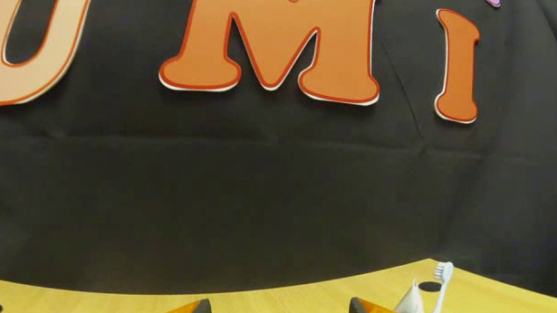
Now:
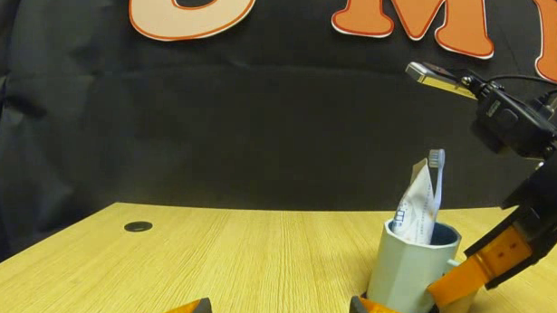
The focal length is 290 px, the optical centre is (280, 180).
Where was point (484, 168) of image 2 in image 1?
[371, 231]
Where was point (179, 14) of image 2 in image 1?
[5, 72]
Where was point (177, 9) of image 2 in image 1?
[4, 66]
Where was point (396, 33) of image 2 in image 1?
[244, 82]
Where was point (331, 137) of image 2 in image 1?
[164, 218]
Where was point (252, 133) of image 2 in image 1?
[76, 216]
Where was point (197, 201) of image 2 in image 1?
[42, 285]
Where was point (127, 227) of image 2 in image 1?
out of view
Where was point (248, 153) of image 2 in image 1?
[77, 238]
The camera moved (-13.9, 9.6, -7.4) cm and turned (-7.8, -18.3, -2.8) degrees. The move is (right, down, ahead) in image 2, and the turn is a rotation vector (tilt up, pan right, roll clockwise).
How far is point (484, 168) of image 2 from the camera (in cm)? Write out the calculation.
Match in image 1: (371, 231)
Lens distortion: too large to triangulate
Depth ≈ 56.6 cm
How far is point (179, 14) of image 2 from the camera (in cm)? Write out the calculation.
Match in image 1: (5, 72)
Lens distortion: too large to triangulate
Depth ≈ 44.2 cm
